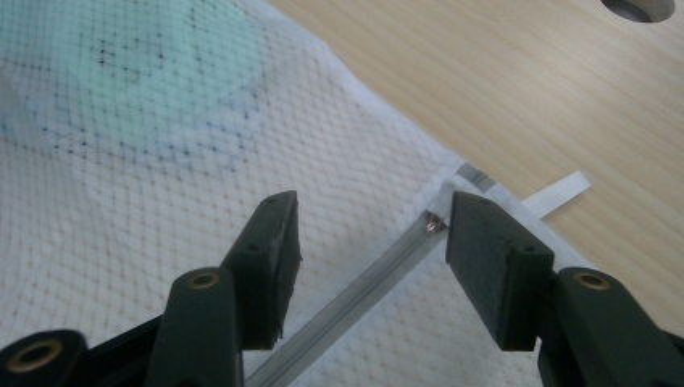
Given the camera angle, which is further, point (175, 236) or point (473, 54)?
point (473, 54)

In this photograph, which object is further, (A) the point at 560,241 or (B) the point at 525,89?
(B) the point at 525,89

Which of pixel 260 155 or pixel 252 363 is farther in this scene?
pixel 260 155

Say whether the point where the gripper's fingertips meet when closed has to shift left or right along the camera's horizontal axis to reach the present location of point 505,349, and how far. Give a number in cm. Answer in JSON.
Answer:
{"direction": "right", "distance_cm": 2.7}

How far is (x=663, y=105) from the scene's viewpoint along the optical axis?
20.3 cm

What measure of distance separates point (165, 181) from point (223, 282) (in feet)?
0.429

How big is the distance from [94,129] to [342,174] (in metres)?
0.135

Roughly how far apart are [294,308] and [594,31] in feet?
0.835

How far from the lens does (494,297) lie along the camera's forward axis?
7.7 cm

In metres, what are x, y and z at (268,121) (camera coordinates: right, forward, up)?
(-0.040, 0.191, 0.039)

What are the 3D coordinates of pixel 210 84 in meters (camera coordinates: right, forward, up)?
(-0.071, 0.189, 0.059)

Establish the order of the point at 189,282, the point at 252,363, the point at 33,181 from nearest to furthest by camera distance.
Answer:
the point at 189,282
the point at 252,363
the point at 33,181

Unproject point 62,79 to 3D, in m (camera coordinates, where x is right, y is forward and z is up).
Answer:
(-0.156, 0.194, 0.063)

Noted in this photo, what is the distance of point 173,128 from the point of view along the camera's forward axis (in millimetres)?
182

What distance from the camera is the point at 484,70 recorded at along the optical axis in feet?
0.704

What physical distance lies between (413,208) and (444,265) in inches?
1.20

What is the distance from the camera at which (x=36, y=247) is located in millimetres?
167

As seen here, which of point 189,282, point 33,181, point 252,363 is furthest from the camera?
point 33,181

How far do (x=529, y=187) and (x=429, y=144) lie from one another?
56mm

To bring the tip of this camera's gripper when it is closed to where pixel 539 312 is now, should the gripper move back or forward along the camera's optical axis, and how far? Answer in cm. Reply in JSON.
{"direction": "back", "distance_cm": 4.0}

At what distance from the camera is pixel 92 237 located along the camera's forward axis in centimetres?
16.7

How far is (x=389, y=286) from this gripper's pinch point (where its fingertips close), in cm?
5.9

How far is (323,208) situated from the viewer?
17.3 centimetres

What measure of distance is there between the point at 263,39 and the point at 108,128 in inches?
3.80

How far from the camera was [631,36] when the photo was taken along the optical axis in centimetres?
22.6

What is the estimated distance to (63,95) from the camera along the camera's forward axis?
19.2cm

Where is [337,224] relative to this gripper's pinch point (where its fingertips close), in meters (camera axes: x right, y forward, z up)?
(-0.010, 0.057, -0.009)
